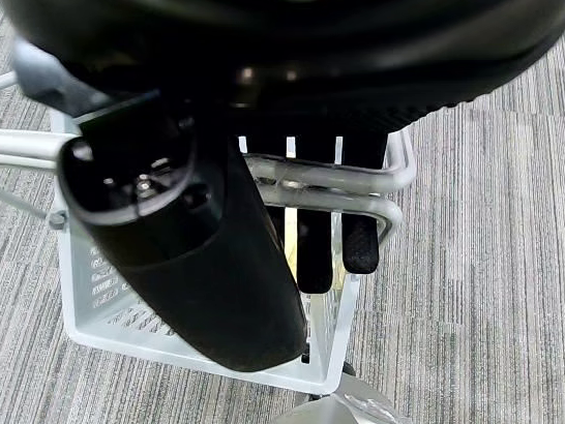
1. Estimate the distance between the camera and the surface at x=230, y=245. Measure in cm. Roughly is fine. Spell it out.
six centimetres
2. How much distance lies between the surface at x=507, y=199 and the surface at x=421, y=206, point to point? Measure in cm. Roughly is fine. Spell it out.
eighteen centimetres
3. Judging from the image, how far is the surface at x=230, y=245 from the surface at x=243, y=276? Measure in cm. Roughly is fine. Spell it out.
one centimetre
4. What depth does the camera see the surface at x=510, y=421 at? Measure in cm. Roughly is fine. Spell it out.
fifty-one centimetres
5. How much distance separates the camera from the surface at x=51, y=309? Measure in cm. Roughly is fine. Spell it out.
sixty-six centimetres
